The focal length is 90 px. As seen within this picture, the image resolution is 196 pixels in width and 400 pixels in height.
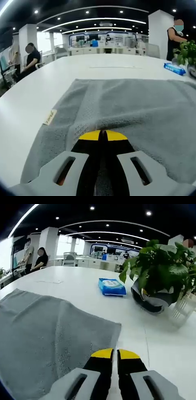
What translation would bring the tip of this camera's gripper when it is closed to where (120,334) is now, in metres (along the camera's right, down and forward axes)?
(0.021, 0.016, 0.075)

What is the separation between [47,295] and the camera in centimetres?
31.7

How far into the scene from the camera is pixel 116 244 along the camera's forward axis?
17.338 ft

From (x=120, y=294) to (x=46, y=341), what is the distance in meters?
0.325

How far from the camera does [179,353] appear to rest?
12.3 cm

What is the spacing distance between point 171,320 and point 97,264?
251.3 centimetres

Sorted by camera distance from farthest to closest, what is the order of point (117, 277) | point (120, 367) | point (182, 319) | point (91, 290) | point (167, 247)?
1. point (117, 277)
2. point (91, 290)
3. point (182, 319)
4. point (167, 247)
5. point (120, 367)

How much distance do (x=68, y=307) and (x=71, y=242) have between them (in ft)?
20.732

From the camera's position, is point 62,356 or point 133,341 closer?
point 62,356

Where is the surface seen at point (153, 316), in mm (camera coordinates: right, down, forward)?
(208, 52, 272)

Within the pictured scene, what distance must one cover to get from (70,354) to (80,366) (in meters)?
0.032

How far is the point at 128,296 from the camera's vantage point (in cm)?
39.1

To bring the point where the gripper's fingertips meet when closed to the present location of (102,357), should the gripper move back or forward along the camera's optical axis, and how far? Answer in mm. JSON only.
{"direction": "back", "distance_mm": 39}

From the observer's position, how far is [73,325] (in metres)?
0.202

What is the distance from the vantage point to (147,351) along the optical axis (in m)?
0.148

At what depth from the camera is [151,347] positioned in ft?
0.513

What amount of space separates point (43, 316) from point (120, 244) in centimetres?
667.6

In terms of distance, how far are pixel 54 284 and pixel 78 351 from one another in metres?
0.408

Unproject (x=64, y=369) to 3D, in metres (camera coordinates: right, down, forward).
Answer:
(-0.067, 0.116, 0.110)

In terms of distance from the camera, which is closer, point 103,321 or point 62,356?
point 62,356

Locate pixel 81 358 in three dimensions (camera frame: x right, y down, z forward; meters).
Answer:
(-0.036, 0.104, 0.136)

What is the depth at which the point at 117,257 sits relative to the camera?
278.0cm

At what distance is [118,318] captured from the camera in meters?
0.247

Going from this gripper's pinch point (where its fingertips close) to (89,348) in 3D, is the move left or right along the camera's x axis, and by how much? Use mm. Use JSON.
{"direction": "left", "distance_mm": 54}

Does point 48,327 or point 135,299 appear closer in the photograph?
point 48,327

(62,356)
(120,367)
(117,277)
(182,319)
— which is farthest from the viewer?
(117,277)

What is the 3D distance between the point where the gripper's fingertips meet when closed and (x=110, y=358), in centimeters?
4.8
